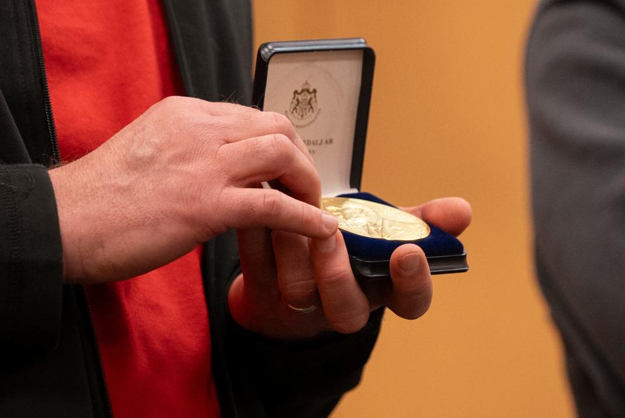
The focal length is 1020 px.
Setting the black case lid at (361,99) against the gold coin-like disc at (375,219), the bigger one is the black case lid.
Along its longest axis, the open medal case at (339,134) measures 0.155 metres.
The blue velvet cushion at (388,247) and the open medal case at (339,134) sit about 0.122 metres from each other.
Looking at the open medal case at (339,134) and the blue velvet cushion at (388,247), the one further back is the open medal case.
